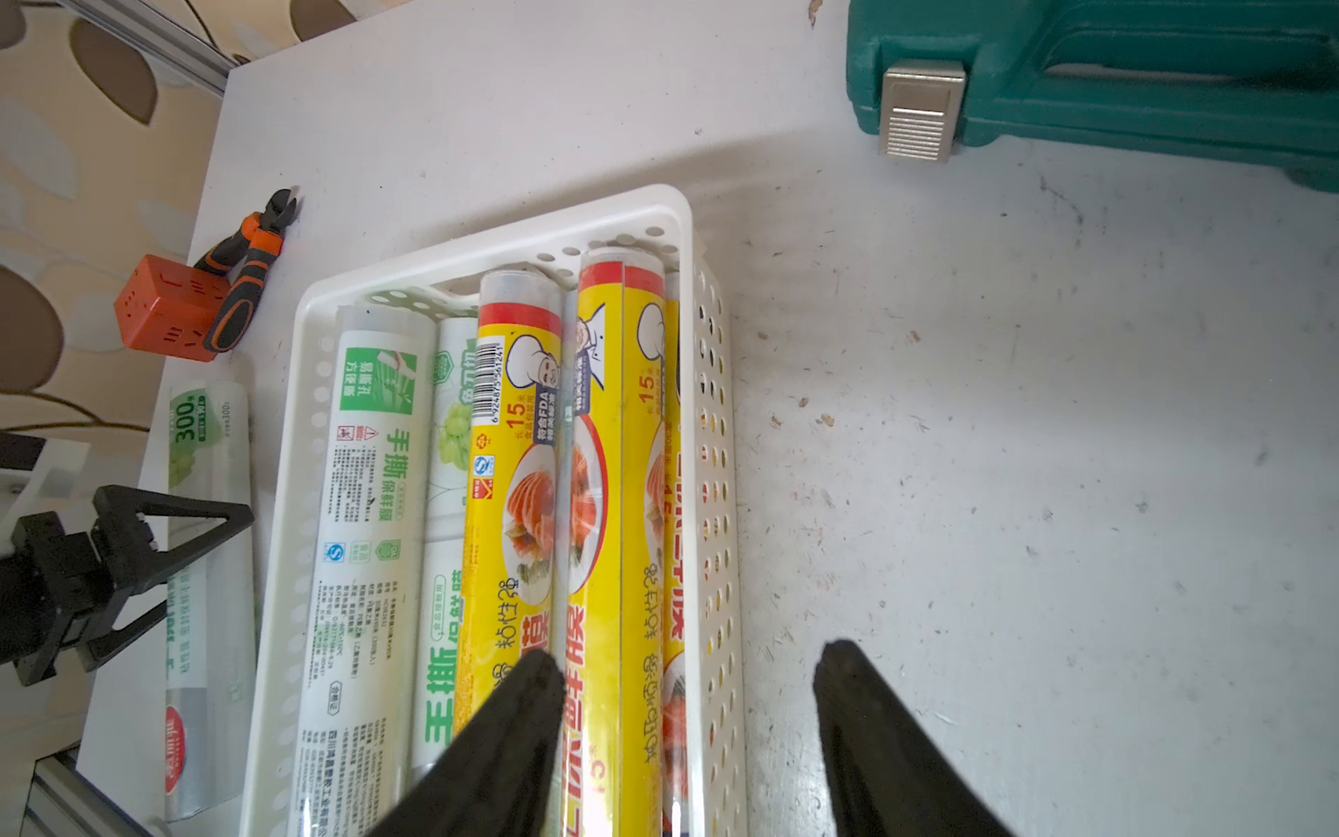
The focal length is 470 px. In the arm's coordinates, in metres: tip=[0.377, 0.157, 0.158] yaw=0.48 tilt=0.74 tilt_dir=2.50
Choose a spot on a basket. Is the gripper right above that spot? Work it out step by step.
Basket: pixel (425, 280)
Where the gripper would land: (790, 578)
Gap right in the image ≈ -0.174 m
Gap up in the image ≈ 0.142 m
Image right, in the arm's axes = (cos(yaw), sin(yaw)) = (cos(0.48), sin(0.48)) = (0.887, 0.462)
Image up, in the arm's axes = (-sin(yaw), cos(yaw)) = (-0.462, 0.887)
Move = gap right × image right + gap up × image up = -0.174 × (0.887, 0.462) + 0.142 × (-0.462, 0.887) = (-0.220, 0.046) m
Target = tip + move = (0.377, 0.157) + (-0.220, 0.046) = (0.157, 0.203) m
Distance to move = √((-0.220)² + 0.046²) = 0.225 m
Lined up (within 0.02 m)? 0.225 ≥ 0.02, so no
